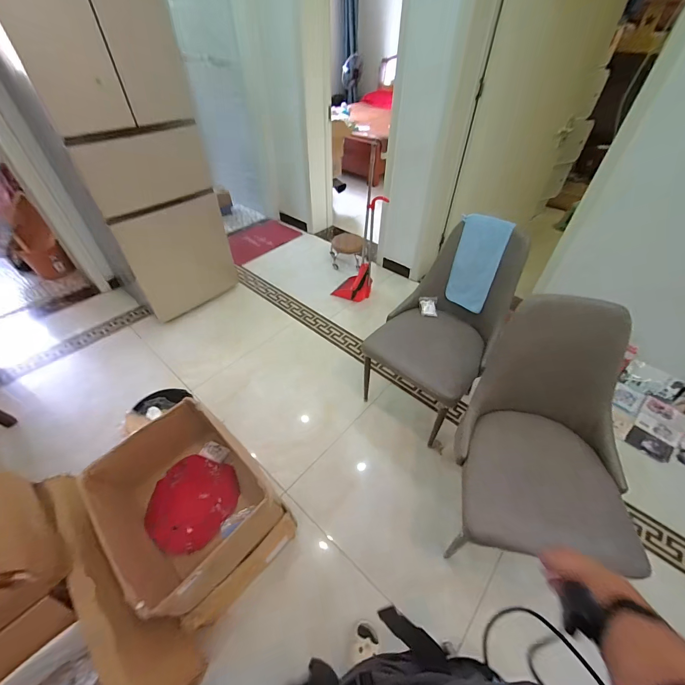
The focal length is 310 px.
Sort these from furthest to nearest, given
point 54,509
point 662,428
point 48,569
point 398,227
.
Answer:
1. point 398,227
2. point 662,428
3. point 54,509
4. point 48,569

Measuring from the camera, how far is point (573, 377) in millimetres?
955

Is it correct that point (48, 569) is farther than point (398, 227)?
No

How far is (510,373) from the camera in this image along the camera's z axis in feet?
3.38

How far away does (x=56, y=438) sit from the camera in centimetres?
157.6

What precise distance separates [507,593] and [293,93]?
3.00 meters

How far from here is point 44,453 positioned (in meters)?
1.51

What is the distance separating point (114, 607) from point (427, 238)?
2.29m

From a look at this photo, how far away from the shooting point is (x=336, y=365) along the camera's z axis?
5.931 feet

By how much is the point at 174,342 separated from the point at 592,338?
2067 mm

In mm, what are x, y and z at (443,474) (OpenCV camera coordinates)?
(438, 573, 1354)

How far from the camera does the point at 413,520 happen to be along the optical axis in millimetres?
1257

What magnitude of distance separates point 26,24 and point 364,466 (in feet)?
6.84

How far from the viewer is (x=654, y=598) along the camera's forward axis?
3.634 feet

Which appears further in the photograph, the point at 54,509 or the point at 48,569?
the point at 54,509

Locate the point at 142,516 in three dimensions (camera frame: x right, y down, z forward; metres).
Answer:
(-0.699, 0.608, 1.088)

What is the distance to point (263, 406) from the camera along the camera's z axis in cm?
168.0

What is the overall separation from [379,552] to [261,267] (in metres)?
2.04

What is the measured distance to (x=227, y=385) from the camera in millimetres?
1767

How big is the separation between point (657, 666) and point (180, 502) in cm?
125.1

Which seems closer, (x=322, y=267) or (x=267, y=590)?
(x=267, y=590)

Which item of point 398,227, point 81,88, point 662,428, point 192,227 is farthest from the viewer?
point 398,227

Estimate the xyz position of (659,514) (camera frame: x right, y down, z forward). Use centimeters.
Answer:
(138.6, 75.4, 136.5)
